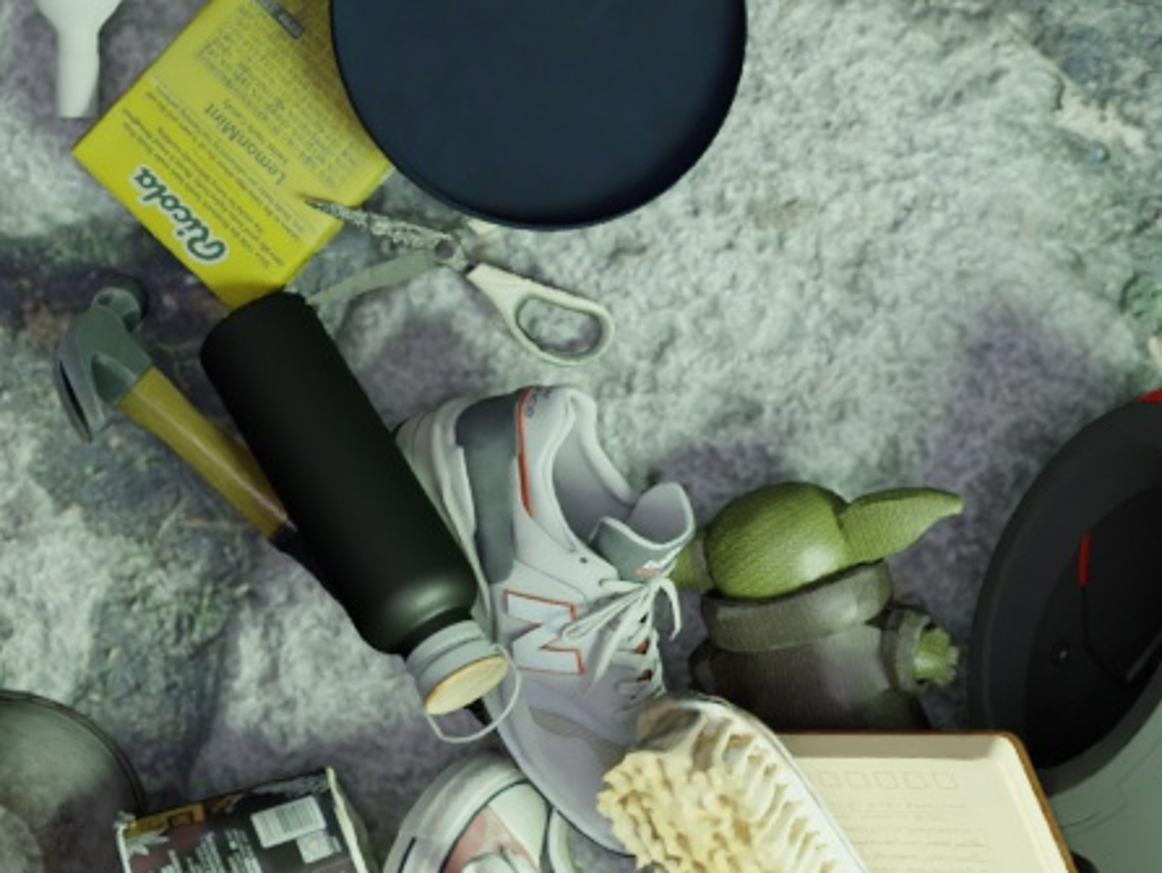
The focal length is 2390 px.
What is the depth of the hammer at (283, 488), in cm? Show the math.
Edges: (69, 327), (510, 688)
Physical size across the line of sight: about 27.7 cm
Size in pixels = sqrt((510 - 69)^2 + (688 - 327)^2) = 570 px
Distance = focal length * physical size / size in pixels = 2390 * 27.7 / 570 = 116.1 cm
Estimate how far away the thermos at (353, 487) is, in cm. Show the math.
Edges: (234, 308), (492, 725)
Physical size across the line of sight: about 22.8 cm
Size in pixels = sqrt((492 - 234)^2 + (725 - 308)^2) = 490 px
Distance = focal length * physical size / size in pixels = 2390 * 22.8 / 490 = 111.2 cm
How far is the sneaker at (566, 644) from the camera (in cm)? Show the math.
Edges: (474, 397), (623, 850)
Physical size across the line of sight: about 22.3 cm
Size in pixels = sqrt((623 - 474)^2 + (850 - 397)^2) = 477 px
Distance = focal length * physical size / size in pixels = 2390 * 22.3 / 477 = 111.7 cm
